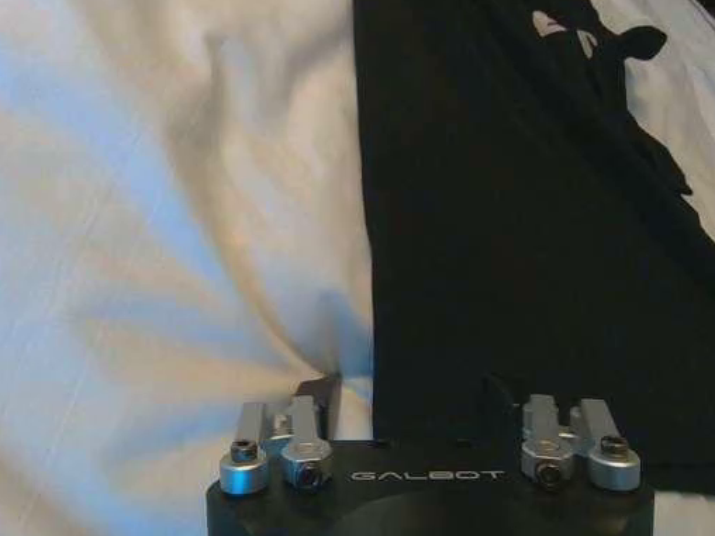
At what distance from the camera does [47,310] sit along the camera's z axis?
0.151m

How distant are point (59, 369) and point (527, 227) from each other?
0.786 ft

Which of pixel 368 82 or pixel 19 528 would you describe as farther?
pixel 368 82

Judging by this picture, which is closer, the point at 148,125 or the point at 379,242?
the point at 148,125

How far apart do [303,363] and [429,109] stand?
0.177m

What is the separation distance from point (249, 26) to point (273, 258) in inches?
4.55

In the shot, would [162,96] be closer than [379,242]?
Yes

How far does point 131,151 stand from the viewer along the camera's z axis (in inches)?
7.00

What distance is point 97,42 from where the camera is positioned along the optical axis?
0.615 ft

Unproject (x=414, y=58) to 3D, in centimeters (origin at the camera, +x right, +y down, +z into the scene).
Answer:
(3.3, -12.2, 31.9)

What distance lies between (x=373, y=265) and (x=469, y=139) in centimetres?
12.9

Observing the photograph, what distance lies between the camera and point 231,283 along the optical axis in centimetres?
18.0

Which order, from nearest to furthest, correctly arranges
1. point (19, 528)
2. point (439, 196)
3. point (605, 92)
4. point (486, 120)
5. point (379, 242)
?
point (19, 528) → point (379, 242) → point (439, 196) → point (486, 120) → point (605, 92)

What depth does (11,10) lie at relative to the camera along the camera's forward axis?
17.9 cm

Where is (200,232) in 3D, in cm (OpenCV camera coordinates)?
(-5.0, -1.1, 18.1)

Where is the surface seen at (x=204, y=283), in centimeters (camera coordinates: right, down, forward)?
(-4.7, 0.5, 17.5)

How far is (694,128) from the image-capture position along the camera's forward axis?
2.530 ft

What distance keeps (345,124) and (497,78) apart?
178mm

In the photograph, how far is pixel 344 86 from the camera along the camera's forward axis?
10.30 inches

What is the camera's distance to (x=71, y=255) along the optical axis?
0.519 ft

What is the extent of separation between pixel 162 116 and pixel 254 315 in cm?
7.4

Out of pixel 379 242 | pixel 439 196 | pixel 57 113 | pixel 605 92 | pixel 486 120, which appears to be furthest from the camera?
pixel 605 92

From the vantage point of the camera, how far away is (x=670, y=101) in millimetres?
760
